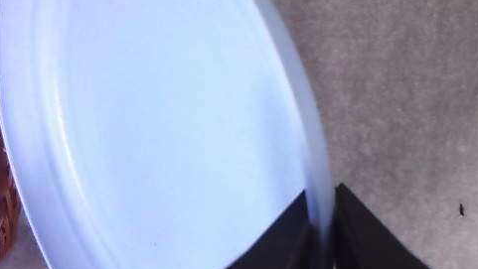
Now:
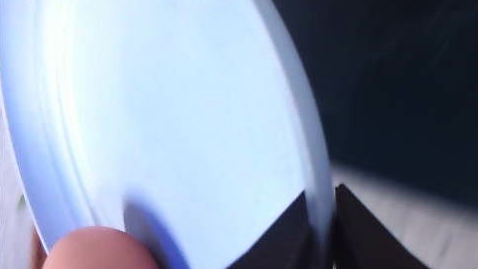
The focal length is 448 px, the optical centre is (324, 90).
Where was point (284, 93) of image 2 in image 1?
moved
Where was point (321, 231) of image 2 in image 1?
on the gripper
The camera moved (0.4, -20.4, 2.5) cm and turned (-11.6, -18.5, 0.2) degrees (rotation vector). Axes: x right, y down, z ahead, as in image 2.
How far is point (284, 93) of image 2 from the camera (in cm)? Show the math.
In image 1: it moved, so can't triangulate
Depth by eye ≈ 9.2 cm
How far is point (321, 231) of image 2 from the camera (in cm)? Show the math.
In image 1: it moves with the camera, so can't triangulate
Depth by eye ≈ 10.1 cm
